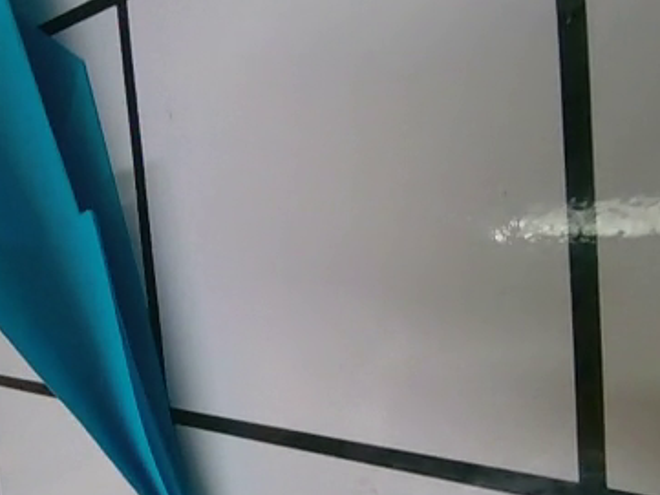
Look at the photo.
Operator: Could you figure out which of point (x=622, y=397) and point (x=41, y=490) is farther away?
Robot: Point (x=41, y=490)
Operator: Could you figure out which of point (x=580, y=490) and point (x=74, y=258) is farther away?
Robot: Point (x=74, y=258)
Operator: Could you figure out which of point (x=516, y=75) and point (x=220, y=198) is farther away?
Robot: Point (x=220, y=198)
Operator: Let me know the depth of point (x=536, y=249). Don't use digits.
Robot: Eleven centimetres
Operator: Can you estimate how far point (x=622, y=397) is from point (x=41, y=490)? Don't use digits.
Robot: Eighteen centimetres
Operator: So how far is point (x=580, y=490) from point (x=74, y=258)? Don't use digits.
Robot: Twelve centimetres
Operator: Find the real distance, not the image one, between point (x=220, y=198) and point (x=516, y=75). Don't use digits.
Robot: Seven centimetres
